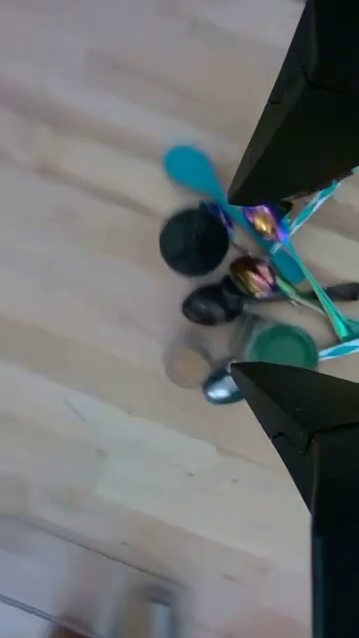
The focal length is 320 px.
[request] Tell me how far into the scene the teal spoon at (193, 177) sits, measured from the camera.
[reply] 30.4 cm
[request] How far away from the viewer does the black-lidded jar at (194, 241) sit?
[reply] 20.8 cm
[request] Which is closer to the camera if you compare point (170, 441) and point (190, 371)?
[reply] point (190, 371)
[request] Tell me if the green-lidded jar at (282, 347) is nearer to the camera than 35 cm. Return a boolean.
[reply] true
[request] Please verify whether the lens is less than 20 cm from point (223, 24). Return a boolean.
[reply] false
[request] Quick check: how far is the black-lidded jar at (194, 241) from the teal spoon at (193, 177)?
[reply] 12.8 cm
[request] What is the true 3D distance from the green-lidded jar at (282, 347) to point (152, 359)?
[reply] 15.0 cm
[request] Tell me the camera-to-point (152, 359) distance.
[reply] 32.3 cm
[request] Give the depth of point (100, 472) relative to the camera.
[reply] 33.0 cm
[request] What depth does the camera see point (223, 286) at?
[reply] 30.6 cm
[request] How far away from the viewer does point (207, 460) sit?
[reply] 32.5 cm
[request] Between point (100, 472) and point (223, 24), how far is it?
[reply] 45.6 cm
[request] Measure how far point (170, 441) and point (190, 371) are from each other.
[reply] 10.4 cm
